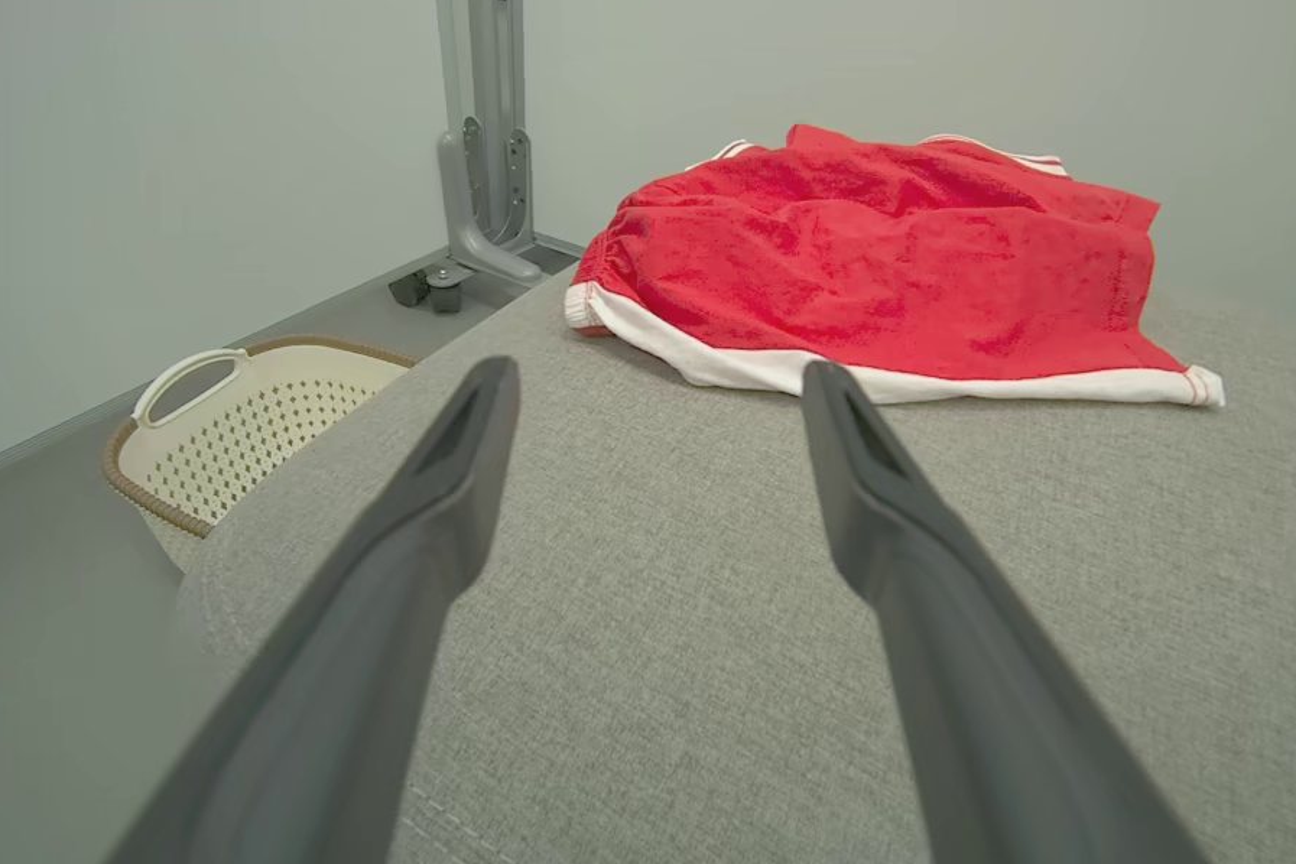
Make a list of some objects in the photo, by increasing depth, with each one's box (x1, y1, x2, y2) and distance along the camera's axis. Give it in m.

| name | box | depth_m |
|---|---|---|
| red cloth | [576, 126, 1186, 380] | 0.360 |
| white laundry basket | [103, 337, 415, 572] | 0.638 |

